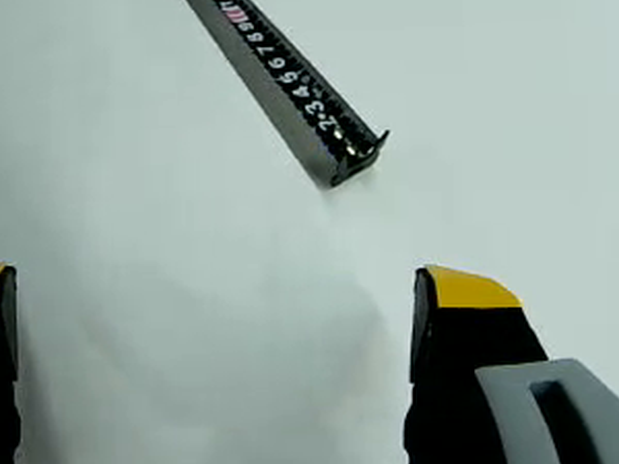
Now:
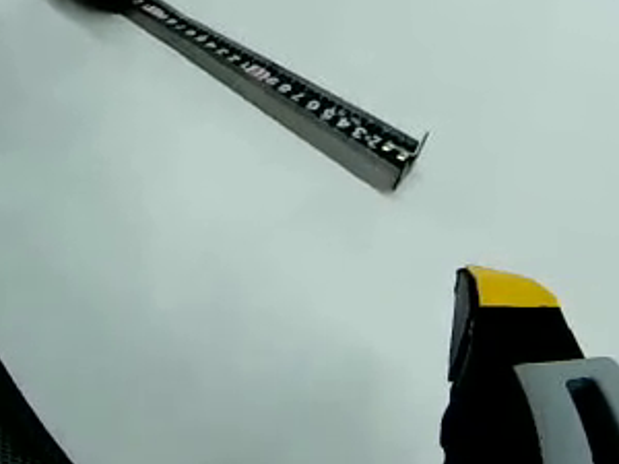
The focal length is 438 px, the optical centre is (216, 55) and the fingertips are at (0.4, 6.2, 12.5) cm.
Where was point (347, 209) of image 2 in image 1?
[277, 196]
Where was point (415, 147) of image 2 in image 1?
[370, 145]
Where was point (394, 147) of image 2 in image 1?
[346, 137]
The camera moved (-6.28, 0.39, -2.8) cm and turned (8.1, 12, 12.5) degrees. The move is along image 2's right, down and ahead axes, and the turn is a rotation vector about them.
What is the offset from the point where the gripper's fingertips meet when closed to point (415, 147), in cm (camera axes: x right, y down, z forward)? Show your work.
Match in image 1: (370, 145)
Lens distortion: too large to triangulate
Estimated depth ≈ 20.2 cm
Right of the camera ≈ 10.1 cm
Down from the camera ≈ 4.7 cm
Offset = (right, down, depth) − fingertips = (10.1, 4.7, 20.2) − (0.4, 6.2, 12.5) = (9.7, -1.5, 7.7) cm
Is that point where the fingertips would close? no
